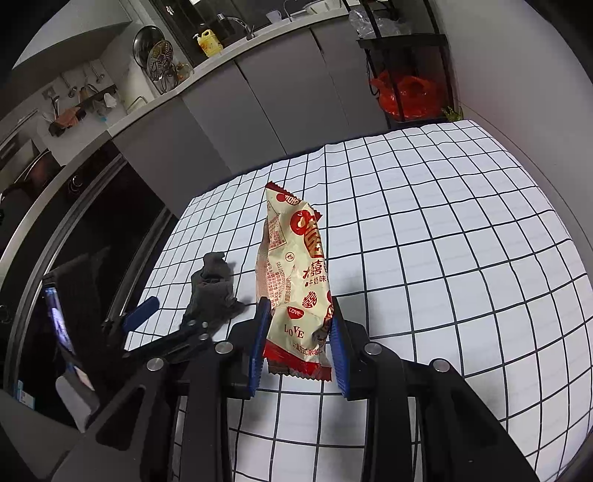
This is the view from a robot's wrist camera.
the spot at pixel <314, 416> observed depth (inches) = 6
the spot at pixel <281, 264> camera depth (inches) = 5
proximity winner the spot at pixel <384, 105> vs the spot at pixel <461, 190> = spot at pixel <461, 190>
the spot at pixel <457, 342> distance from viewpoint (inches) = 6
camera depth of the spot at pixel <127, 202> (inches) = 25
line length the spot at pixel <457, 342> to the spot at pixel <281, 264> (inches) = 6
the spot at pixel <219, 112> observed depth (inches) = 37
